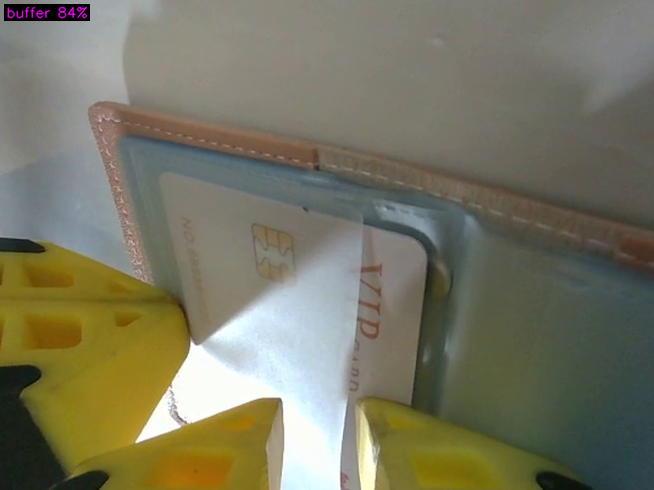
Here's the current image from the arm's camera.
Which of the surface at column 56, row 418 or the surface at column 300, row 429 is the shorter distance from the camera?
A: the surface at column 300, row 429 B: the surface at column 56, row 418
B
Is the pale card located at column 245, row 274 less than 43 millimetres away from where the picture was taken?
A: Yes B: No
B
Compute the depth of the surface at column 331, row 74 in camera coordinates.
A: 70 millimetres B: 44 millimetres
A
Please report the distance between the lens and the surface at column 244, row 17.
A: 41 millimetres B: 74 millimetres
B
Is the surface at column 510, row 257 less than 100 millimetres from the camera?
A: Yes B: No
A
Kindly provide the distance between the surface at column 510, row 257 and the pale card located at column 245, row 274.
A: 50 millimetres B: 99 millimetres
A
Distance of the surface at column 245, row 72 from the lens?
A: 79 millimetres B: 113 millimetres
A
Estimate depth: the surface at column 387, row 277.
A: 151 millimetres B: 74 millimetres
B
